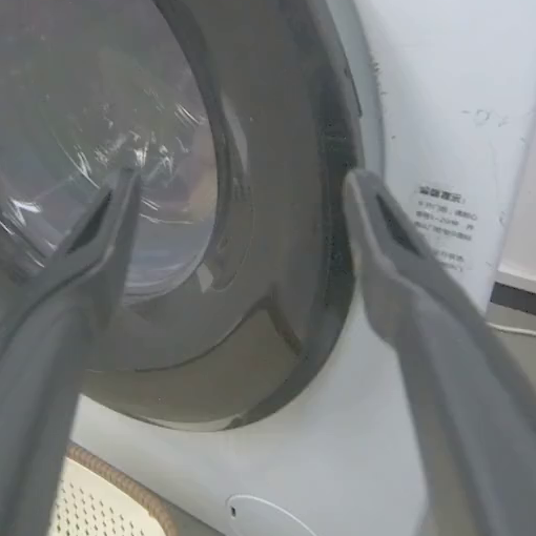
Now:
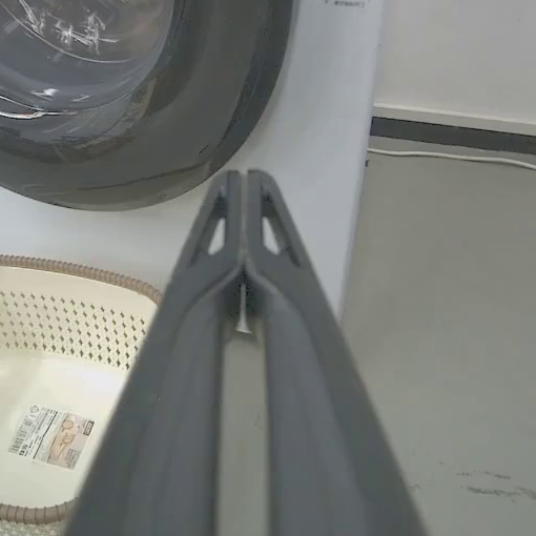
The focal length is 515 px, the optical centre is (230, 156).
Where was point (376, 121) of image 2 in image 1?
hidden
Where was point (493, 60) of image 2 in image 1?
out of view
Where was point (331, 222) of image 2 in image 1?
[395, 496]
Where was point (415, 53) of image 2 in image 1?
[533, 214]
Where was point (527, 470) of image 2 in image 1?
out of view
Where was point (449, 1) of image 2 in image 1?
out of view
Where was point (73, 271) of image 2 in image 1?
[82, 461]
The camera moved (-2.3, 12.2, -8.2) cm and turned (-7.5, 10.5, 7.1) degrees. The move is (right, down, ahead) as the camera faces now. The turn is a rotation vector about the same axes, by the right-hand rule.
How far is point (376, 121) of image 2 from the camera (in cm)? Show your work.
In image 1: hidden, so can't triangulate
Depth ≈ 101.7 cm
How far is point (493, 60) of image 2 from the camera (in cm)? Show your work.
In image 1: out of view, so can't triangulate
Depth ≈ 89.5 cm
